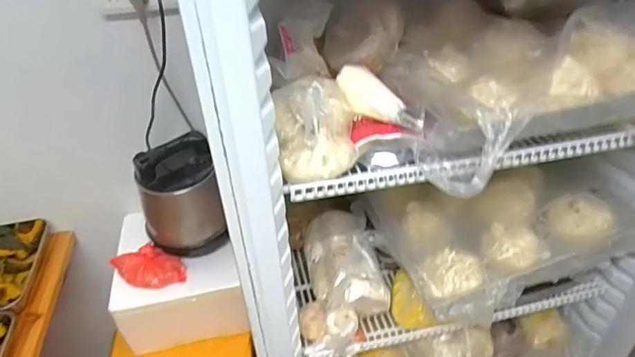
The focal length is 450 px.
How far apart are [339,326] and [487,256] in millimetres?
244

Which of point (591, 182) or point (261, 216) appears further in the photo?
point (591, 182)

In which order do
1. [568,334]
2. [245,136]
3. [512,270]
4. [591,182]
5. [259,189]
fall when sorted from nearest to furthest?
[245,136] → [259,189] → [512,270] → [591,182] → [568,334]

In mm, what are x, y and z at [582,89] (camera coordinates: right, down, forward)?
(301, -101, 510)

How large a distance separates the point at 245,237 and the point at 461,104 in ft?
0.93

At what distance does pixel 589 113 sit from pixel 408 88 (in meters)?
0.20

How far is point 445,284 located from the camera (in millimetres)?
651

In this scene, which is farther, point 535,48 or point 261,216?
point 535,48

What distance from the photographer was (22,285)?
35.69 inches

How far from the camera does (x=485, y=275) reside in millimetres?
636

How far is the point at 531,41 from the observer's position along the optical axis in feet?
1.84

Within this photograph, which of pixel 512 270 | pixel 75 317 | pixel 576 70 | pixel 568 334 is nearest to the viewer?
pixel 576 70

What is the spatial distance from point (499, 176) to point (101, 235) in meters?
1.23

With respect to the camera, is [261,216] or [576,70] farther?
[576,70]

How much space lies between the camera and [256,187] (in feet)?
1.36

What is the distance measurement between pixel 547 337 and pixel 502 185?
0.31m

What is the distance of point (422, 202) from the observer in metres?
0.75

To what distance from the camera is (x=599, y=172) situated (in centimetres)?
71.2

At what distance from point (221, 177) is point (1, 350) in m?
0.66

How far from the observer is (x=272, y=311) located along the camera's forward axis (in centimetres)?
52.4

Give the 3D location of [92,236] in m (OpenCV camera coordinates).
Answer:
(-0.721, 0.187, 1.435)

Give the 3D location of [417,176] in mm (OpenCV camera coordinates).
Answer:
(113, -3, 508)

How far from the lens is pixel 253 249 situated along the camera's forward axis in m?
0.46
